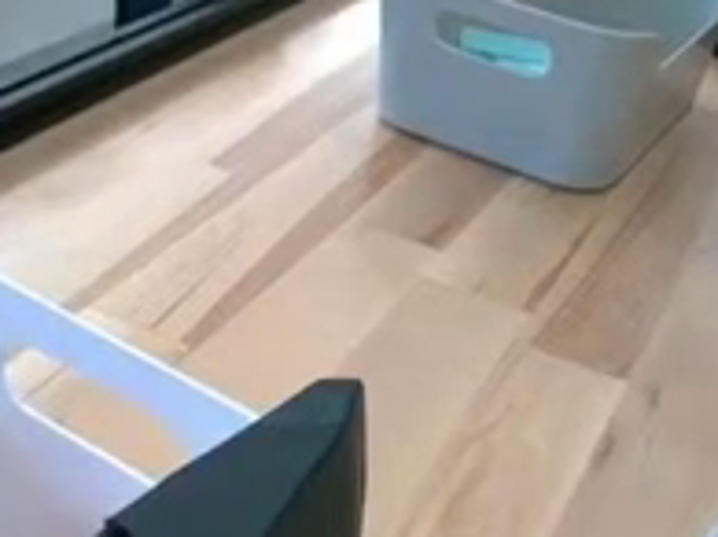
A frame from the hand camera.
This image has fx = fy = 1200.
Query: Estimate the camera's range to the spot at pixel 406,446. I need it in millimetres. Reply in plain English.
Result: The image puts the spot at pixel 406,446 at a depth of 378 mm.
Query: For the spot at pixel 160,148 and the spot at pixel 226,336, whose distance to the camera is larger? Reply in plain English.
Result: Given the spot at pixel 160,148 and the spot at pixel 226,336, the farther one from the lens is the spot at pixel 160,148.
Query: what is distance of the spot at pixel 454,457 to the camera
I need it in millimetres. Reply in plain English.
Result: In camera coordinates, the spot at pixel 454,457 has a depth of 377 mm.
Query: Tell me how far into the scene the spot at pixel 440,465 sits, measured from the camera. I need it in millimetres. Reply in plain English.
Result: The image puts the spot at pixel 440,465 at a depth of 373 mm.
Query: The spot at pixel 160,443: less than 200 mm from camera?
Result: No
